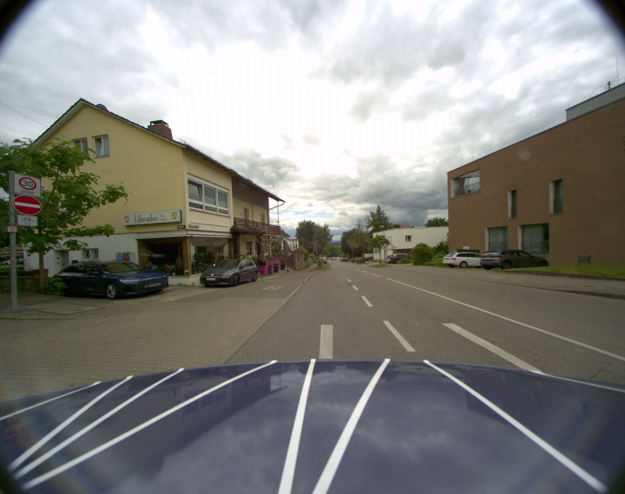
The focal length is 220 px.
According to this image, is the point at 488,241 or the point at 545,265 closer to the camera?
the point at 545,265

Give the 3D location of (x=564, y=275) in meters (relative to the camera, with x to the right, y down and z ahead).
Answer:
(12.31, 1.28, 10.75)

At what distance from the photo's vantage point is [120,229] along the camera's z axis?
38.9 ft

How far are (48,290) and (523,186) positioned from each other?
30982mm

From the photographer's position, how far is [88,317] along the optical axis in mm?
6165

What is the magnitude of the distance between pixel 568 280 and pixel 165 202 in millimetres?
20091

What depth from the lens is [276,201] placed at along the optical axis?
2463 cm

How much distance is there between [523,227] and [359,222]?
83.7 ft

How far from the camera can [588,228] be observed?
1511 cm

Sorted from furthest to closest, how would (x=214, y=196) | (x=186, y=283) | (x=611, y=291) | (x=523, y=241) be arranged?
(x=523, y=241) > (x=214, y=196) > (x=186, y=283) > (x=611, y=291)

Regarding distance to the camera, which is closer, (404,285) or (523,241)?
(404,285)

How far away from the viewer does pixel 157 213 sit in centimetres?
1128

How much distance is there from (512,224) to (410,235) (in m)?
42.0

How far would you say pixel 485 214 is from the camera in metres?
22.5

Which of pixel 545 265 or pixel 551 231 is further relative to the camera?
pixel 551 231

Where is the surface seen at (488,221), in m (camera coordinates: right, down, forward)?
(17.77, -2.88, 22.34)

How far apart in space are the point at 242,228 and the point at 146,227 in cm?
595

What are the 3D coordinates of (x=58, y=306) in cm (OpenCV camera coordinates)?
(-854, 190, 736)

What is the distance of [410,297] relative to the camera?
808 centimetres

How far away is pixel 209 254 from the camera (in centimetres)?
1842

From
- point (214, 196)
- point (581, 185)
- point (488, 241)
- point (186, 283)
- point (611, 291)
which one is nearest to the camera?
point (611, 291)

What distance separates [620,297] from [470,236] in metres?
19.6

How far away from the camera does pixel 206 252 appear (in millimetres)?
18116
